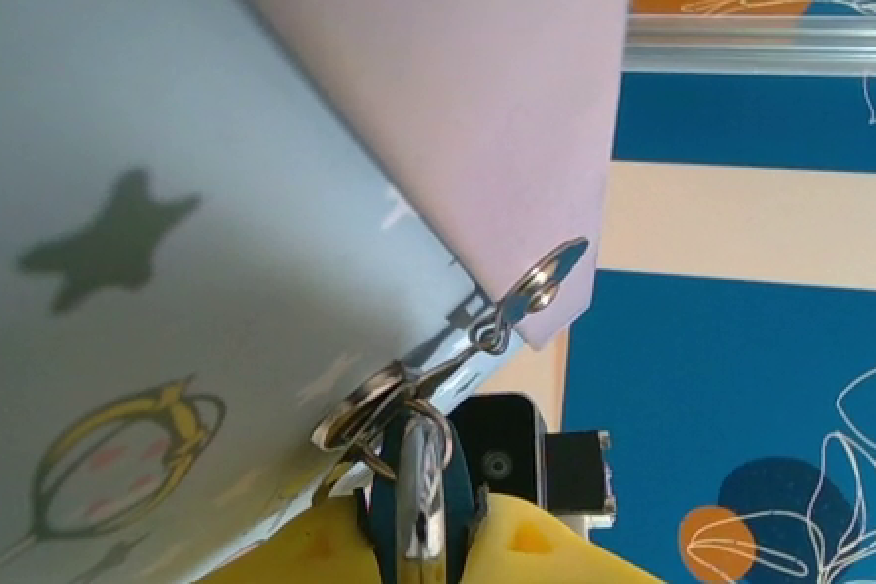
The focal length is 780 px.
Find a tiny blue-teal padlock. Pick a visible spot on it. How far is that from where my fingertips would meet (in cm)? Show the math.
Where the fingertips would meet: pixel (428, 548), depth ≈ 9.3 cm
Tiny blue-teal padlock: pixel (425, 482), depth ≈ 7.6 cm
Forward = object depth - fingertip depth = 7.6 - 9.3 = -1.7 cm
Right of the fingertips ≈ -0.1 cm
Down from the fingertips ≈ -1.3 cm
Distance = √(forward² + right² + down²) = √((-1.7)² + (-0.1)² + (-1.3)²) = 2.1 cm
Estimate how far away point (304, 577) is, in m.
0.07
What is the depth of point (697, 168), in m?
0.74
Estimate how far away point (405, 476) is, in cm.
7.6
